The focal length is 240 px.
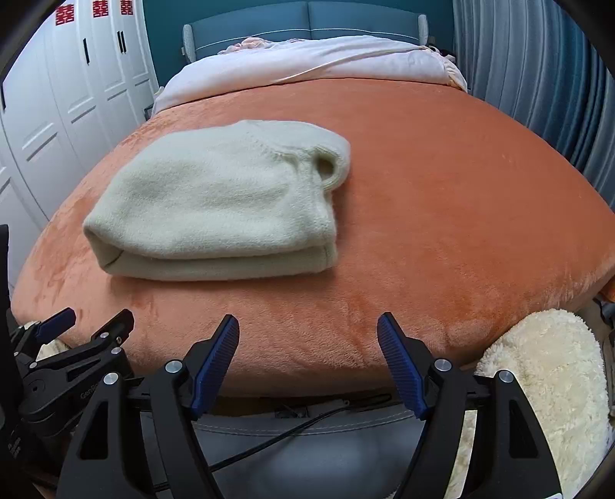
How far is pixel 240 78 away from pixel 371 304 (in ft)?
3.46

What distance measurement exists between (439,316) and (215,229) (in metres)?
0.18

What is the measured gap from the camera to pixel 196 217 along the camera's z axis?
17.0 cm

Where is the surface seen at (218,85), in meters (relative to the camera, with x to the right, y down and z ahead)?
(-0.401, -0.748, 0.772)

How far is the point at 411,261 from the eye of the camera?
19.5 cm

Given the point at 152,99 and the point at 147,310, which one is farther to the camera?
the point at 152,99

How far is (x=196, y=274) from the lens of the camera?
0.17 m

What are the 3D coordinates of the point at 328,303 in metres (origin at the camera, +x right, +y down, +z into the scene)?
(0.014, 0.034, 0.176)

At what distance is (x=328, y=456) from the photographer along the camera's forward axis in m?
0.12

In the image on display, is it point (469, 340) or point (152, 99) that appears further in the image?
point (152, 99)

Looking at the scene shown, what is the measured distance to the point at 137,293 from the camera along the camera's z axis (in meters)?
0.18

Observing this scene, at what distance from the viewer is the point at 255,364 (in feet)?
0.52

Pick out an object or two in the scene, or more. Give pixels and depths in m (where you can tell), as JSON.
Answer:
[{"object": "pale quilt", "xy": [308, 61], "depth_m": 0.771}, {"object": "teal headboard", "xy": [308, 22]}]

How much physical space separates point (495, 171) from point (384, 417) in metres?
0.41

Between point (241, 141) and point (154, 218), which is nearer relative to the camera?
point (154, 218)

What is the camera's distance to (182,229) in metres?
0.17

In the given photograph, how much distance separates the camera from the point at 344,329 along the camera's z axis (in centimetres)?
16.6

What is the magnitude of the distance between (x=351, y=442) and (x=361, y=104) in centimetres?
66.2
